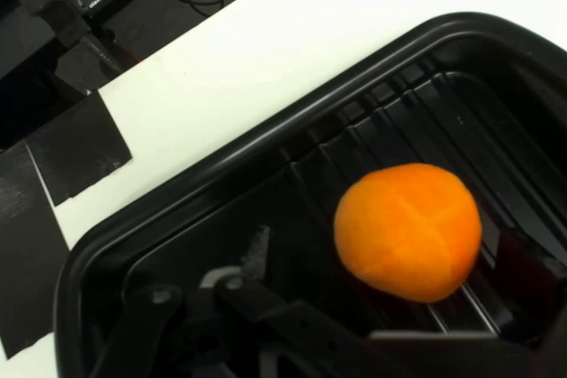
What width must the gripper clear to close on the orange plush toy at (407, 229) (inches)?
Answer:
2.1 in
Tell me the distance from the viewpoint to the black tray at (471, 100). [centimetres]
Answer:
20.0 cm
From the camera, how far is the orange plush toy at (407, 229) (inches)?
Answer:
5.8 in
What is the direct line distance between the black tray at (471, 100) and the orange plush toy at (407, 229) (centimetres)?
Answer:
8.8 cm
